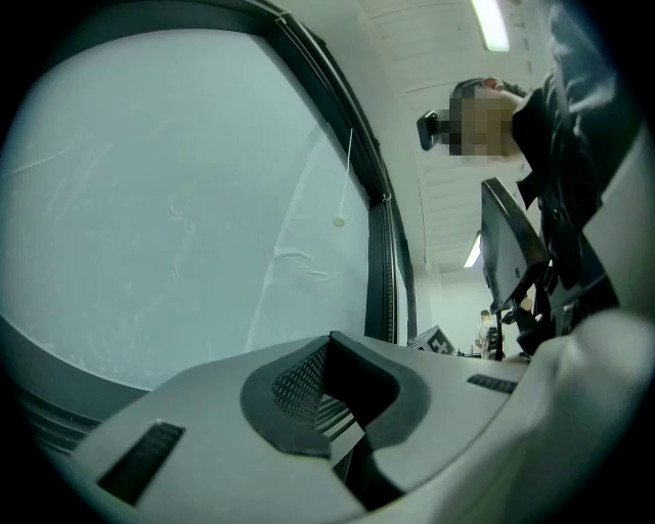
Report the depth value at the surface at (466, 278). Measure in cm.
266.4 cm
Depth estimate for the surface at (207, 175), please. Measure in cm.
12.9 cm
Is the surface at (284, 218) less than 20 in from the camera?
Yes
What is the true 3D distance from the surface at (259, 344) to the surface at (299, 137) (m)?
0.389 m
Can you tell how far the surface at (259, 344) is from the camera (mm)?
166 mm
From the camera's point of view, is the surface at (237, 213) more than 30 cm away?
No
